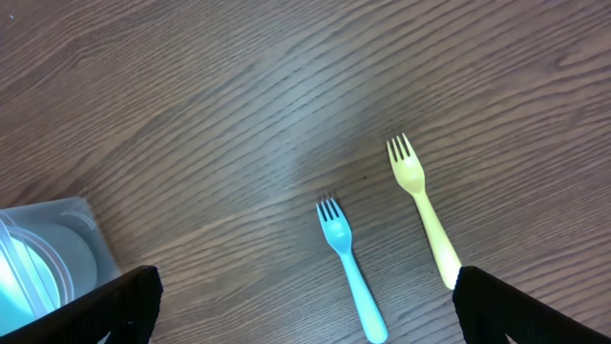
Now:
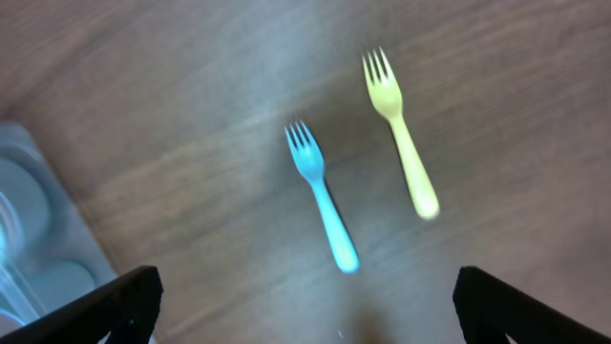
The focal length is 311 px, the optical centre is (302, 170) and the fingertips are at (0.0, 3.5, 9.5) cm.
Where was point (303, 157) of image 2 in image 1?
[332, 230]
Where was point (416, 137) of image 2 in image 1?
[440, 210]
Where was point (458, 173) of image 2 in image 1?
[484, 244]
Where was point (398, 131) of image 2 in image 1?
[422, 206]
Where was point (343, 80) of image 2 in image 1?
[368, 159]
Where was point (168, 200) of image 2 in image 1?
[205, 266]
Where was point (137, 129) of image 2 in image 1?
[181, 201]
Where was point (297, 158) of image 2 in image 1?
[327, 231]
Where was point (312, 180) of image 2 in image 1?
[341, 252]
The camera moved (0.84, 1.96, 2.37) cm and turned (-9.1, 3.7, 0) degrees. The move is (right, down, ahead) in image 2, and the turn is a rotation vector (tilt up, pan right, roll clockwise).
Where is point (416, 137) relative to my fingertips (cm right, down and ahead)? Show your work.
In image 1: (440, 210)
Lens distortion: small
Without the rotation = (440, 210) rotated by (9.1, -3.7, 0) degrees = (416, 160)
Parallax in y = 160 - 137 = 23 px
Pixels from centre = 160 - 170 = -10 px
Depth = (focal length · move down - pixels from centre · move ahead) / parallax = (311 · 1.96 - (-10) · 2.37) / 23 = (609.56 - (-23.7)) / 23 = 633.26 / 23 = 27.5 cm
Right of the camera = (x - centre x) · depth / focal length = (416 - 302) · 27.5 / 311 = 10.1 cm
Down from the camera = (y - centre y) · depth / focal length = (137 - 170) · 27.5 / 311 = -2.9 cm
From the fingertips = (right, down, depth) - fingertips = (10.1, -2.9, 27.5) - (0.0, 3.5, 9.5) = (10.1, -6.4, 18.0) cm
Is that point where the fingertips would close? no
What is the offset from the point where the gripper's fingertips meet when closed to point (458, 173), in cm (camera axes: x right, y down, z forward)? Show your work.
In image 1: (484, 244)
Lens distortion: small
Without the rotation = (484, 244) rotated by (9.1, -3.7, 0) degrees = (454, 192)
Parallax in y = 192 - 173 = 19 px
Pixels from centre = 192 - 170 = 22 px
Depth = (focal length · move down - pixels from centre · move ahead) / parallax = (311 · 1.96 - 22 · 2.37) / 19 = (609.56 - 52.14) / 19 = 557.42 / 19 = 29.3 cm
Right of the camera ≈ 14.8 cm
Down from the camera ≈ 0.3 cm
From the fingertips = (right, down, depth) - fingertips = (14.8, 0.3, 29.3) - (0.0, 3.5, 9.5) = (14.8, -3.2, 19.8) cm
Is that point where the fingertips would close? no
